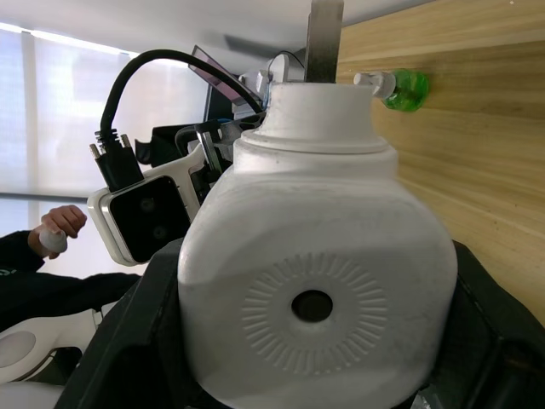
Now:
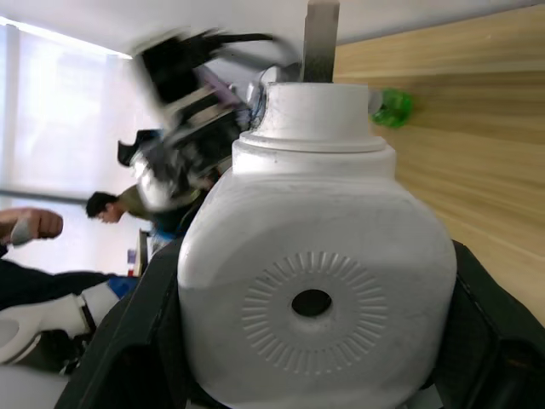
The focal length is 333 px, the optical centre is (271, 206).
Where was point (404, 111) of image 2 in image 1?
[420, 92]
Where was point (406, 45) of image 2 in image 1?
[419, 20]
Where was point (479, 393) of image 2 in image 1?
on the gripper
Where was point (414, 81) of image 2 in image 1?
[429, 59]
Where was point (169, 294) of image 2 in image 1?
on the gripper
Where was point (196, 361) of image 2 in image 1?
on the gripper
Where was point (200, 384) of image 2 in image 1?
on the gripper
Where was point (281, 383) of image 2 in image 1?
moved
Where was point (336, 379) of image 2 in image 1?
moved
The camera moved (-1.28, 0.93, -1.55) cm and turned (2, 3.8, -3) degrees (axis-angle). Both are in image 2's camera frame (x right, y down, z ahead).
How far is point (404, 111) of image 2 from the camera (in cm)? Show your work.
In image 1: (420, 92)
Lens distortion: small
Corrected for the turn = (420, 92) rotated by (-2, -3.8, 3) degrees = (398, 115)
Shift in x = 398 - 404 = -6 px, too small to triangulate
Depth by eye ≈ 39.2 cm
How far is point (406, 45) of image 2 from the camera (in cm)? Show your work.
In image 1: (419, 20)
Lens distortion: small
Corrected for the turn = (419, 20) rotated by (-2, -3.8, 3) degrees = (400, 47)
Shift in x = 400 - 406 = -6 px, too small to triangulate
Depth by eye ≈ 41.3 cm
